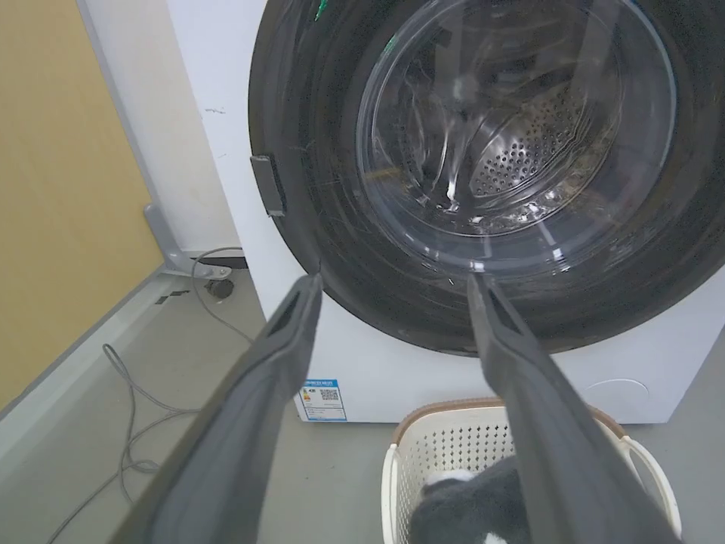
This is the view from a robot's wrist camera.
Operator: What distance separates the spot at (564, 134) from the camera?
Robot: 14.5 in
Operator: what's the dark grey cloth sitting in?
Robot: it's in the cream-colored basket with the small holes.
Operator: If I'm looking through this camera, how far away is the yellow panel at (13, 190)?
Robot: 28.4 in
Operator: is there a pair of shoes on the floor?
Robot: no, there aren't any shoes on the floor in view.
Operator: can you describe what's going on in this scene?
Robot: a white front-loading washing machine with a big dark round door fills most of the view, with a basket holding dark cloth in front of it. two grey gripper fingers reach in from the bottom. on the left there's a yellowish wood-look panel and a grey cable lying on the floor.
